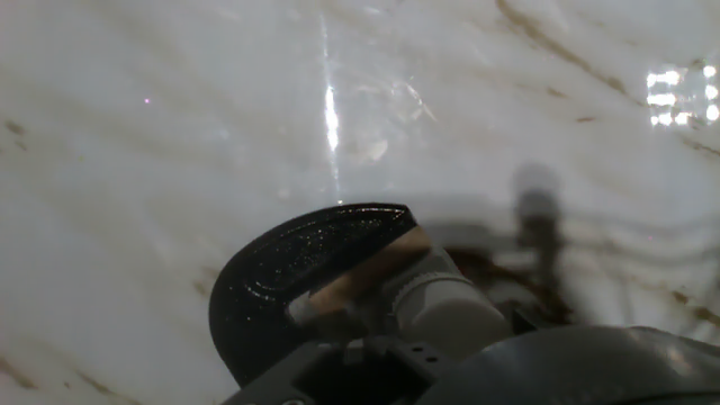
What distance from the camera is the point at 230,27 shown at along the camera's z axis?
29.8cm

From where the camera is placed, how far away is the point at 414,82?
0.994 feet

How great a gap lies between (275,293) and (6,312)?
0.166 meters

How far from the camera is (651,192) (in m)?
0.312

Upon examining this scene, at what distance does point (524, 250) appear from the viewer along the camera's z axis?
0.312 m

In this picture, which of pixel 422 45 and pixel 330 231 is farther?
pixel 422 45

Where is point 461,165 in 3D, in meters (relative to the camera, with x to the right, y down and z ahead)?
(0.057, -0.023, 0.307)

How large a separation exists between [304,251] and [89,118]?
149 millimetres

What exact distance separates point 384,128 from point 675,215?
0.186 metres

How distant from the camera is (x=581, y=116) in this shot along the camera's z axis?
307 millimetres

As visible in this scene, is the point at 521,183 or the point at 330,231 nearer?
the point at 330,231

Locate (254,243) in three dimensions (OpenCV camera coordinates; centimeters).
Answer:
(-6.2, 2.2, 28.2)

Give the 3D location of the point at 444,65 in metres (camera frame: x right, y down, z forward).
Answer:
(0.046, -0.083, 0.303)

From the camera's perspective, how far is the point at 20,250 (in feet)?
0.987

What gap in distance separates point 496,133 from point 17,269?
29.6 centimetres

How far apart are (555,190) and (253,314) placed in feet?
0.630

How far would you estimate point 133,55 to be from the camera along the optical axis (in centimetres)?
29.7

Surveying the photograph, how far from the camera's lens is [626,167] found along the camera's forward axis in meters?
0.310

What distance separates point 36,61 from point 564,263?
33.4 centimetres

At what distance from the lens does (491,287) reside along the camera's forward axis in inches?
12.31
